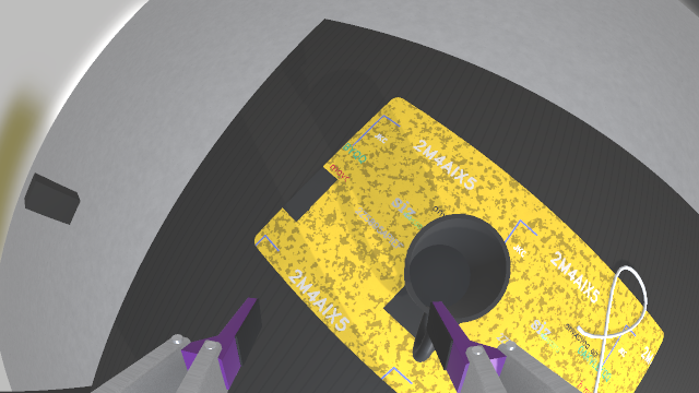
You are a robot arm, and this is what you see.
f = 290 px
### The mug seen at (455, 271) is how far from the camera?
247 millimeters.

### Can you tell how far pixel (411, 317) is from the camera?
245 millimeters.

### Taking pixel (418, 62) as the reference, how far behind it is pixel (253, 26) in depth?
1339 millimeters.

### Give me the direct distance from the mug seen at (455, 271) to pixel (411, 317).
59 millimeters.

